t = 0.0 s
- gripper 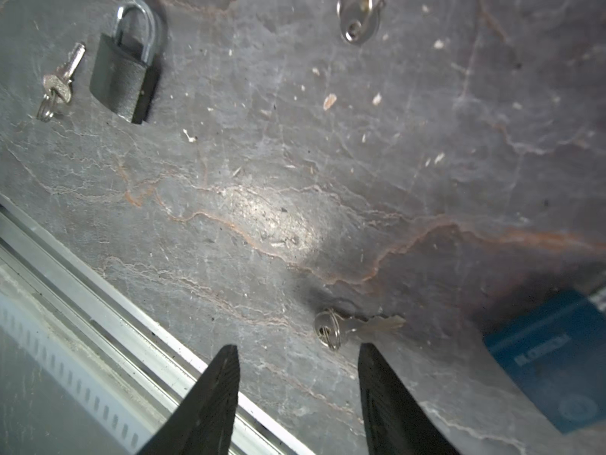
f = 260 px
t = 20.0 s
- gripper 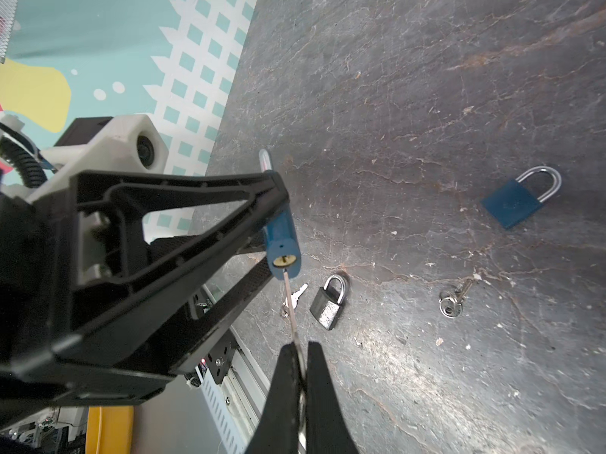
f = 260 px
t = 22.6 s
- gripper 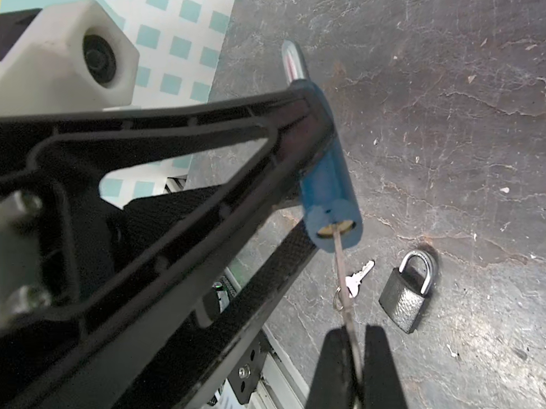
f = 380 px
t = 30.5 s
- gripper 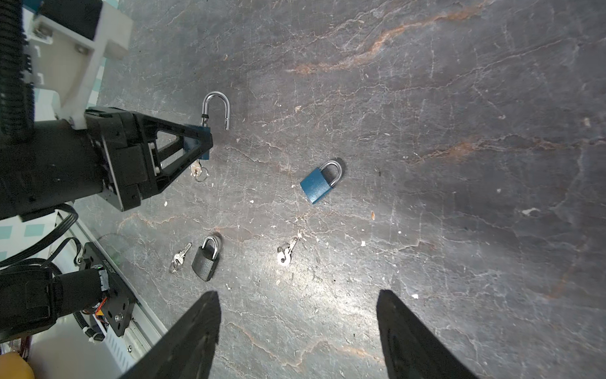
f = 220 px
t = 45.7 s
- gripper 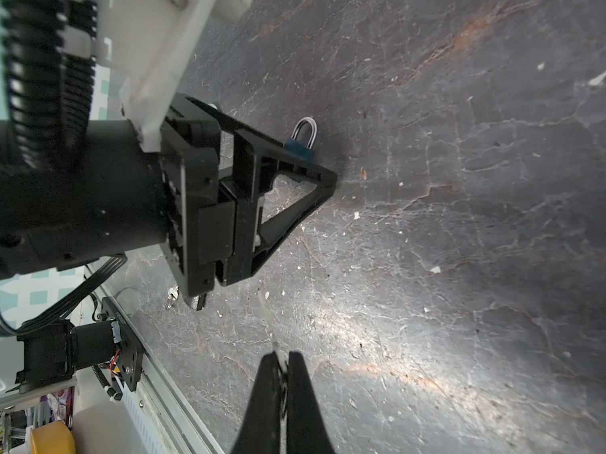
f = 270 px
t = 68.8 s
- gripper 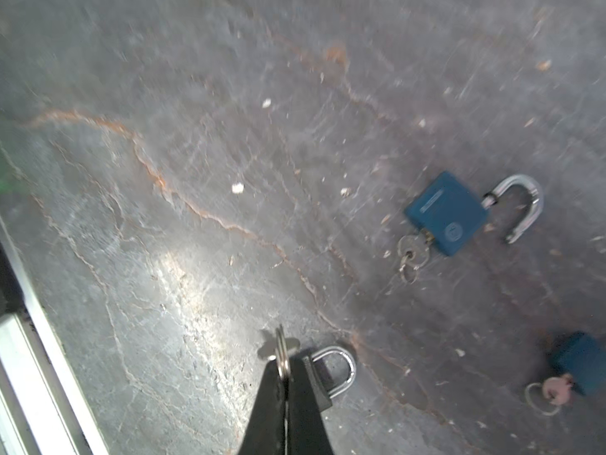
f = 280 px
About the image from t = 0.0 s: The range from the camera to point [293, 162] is 116 mm.
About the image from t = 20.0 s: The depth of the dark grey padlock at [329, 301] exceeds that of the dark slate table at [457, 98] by 50 mm.
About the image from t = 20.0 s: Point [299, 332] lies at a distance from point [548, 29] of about 332 mm.
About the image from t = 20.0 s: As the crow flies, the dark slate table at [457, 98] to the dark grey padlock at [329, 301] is 210 mm.
